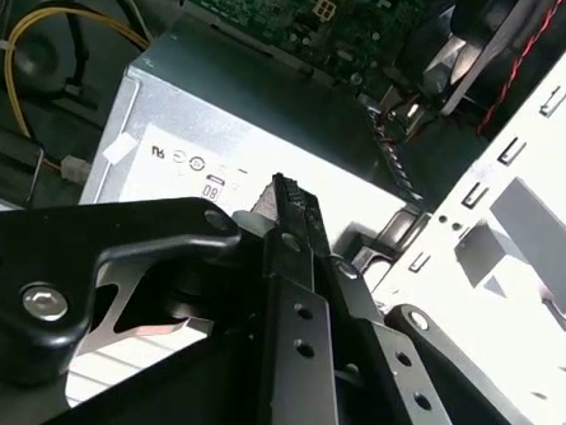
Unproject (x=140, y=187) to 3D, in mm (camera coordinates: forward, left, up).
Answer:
(221, 63, 11)

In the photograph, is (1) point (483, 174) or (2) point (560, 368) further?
(2) point (560, 368)

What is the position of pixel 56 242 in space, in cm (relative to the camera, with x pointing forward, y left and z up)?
(8.5, 4.0, -0.5)

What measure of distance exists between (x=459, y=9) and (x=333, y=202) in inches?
4.11

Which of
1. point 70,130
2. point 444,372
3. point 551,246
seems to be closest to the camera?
point 444,372

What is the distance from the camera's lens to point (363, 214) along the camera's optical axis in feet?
0.750

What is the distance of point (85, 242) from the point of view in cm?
8.9

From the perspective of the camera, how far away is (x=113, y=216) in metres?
0.099

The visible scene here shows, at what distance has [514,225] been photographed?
0.359 meters

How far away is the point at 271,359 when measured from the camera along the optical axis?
3.07 inches

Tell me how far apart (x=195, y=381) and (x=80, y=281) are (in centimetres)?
2.5

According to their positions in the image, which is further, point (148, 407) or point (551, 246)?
point (551, 246)

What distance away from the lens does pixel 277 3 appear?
31.8 cm

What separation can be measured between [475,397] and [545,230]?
264 millimetres

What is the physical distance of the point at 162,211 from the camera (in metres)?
0.109

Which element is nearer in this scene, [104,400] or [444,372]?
[104,400]

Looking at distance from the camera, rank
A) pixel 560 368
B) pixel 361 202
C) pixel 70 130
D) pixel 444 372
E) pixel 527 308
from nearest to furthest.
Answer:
1. pixel 444 372
2. pixel 361 202
3. pixel 70 130
4. pixel 527 308
5. pixel 560 368

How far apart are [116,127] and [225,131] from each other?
4.6 centimetres

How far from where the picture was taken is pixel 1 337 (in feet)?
0.218

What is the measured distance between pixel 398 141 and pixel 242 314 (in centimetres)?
20.2

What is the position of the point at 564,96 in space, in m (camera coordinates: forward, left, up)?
(0.190, -0.101, 0.042)

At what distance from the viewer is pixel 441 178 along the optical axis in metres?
0.231

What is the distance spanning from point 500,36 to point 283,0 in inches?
6.37
